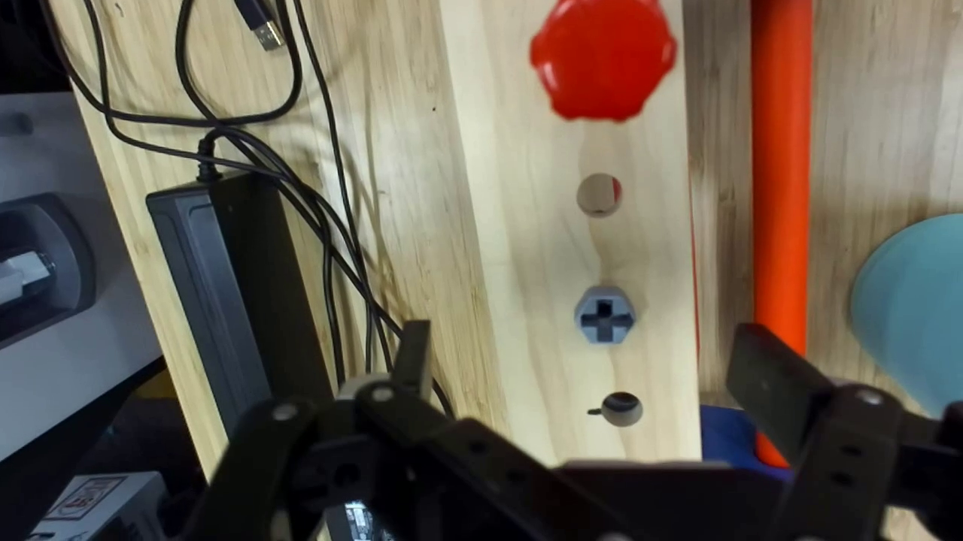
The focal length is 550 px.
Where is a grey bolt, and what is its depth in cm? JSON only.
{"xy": [604, 315], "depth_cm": 18.5}
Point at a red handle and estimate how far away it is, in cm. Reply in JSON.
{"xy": [604, 60], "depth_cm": 9.1}
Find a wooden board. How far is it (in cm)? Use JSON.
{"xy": [534, 252], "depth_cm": 18.6}
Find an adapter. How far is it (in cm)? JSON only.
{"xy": [252, 293], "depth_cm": 29.8}
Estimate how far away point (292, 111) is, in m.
0.315
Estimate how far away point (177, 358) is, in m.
0.391
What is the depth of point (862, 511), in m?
0.076
